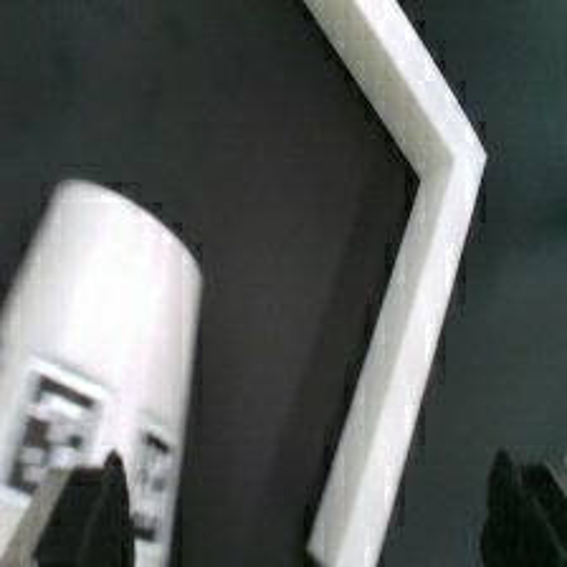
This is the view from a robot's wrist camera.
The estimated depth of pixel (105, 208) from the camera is 146 millimetres.
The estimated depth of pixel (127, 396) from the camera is 137 millimetres.
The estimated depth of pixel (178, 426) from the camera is 158 millimetres.
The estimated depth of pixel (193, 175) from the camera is 218 millimetres.
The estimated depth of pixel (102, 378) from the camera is 133 millimetres.
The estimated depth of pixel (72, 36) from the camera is 201 millimetres.
